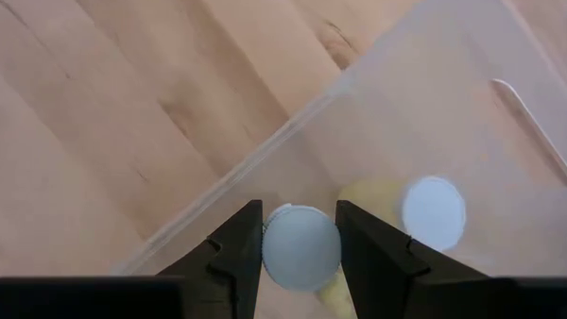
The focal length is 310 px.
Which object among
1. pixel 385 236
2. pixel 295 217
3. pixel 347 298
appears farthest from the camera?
pixel 347 298

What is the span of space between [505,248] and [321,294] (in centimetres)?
13.0

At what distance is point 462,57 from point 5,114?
0.26 metres

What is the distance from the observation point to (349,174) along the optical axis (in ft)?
0.58

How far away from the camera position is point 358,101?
18.0 cm

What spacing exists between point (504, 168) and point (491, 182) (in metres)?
0.01

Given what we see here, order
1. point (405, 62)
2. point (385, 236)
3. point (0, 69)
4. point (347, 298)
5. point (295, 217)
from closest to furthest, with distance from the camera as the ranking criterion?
1. point (385, 236)
2. point (295, 217)
3. point (0, 69)
4. point (347, 298)
5. point (405, 62)

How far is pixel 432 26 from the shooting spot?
0.20 m

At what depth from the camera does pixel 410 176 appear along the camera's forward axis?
0.19 meters

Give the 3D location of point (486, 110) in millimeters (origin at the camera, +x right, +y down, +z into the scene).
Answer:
(135, -32, 205)

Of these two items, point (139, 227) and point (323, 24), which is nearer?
point (139, 227)

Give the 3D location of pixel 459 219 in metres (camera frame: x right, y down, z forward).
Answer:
(0.064, 0.022, 0.113)

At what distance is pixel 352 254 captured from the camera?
8.9 centimetres

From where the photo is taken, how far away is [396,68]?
0.19 meters

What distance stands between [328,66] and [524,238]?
17.5cm

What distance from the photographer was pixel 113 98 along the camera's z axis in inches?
5.67

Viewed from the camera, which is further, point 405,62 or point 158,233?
point 405,62

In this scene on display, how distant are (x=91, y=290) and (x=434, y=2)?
0.774 ft

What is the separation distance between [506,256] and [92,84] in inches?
10.38

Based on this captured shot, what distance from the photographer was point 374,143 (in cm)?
18.1

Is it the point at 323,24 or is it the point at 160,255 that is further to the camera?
the point at 323,24

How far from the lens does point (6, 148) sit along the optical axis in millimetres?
130

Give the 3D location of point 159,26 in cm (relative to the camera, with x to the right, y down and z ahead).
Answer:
(-6.3, -6.8, 15.2)
